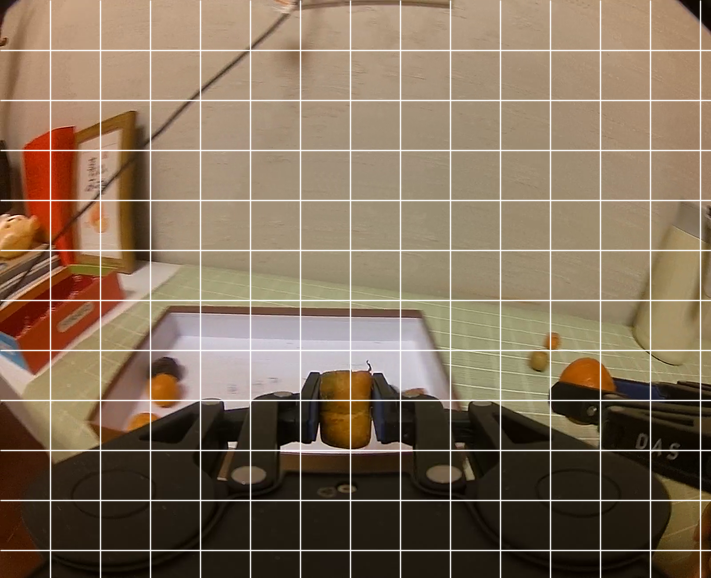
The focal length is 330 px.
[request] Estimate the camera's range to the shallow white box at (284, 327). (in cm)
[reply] 40.0
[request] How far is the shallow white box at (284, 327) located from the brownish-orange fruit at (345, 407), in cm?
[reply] 29.0
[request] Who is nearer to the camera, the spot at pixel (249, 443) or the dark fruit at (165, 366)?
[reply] spot at pixel (249, 443)
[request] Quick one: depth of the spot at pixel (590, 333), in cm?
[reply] 43.7
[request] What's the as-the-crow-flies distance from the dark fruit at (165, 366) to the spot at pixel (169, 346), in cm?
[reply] 6.8
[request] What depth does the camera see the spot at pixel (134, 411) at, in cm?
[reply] 27.9
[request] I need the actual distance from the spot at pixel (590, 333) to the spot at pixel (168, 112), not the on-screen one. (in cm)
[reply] 86.7
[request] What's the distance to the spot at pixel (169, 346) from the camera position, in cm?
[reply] 37.5
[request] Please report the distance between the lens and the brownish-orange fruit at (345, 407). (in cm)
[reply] 12.1
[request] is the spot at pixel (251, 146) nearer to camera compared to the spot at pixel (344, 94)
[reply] no
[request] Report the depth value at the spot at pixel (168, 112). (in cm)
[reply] 50.3
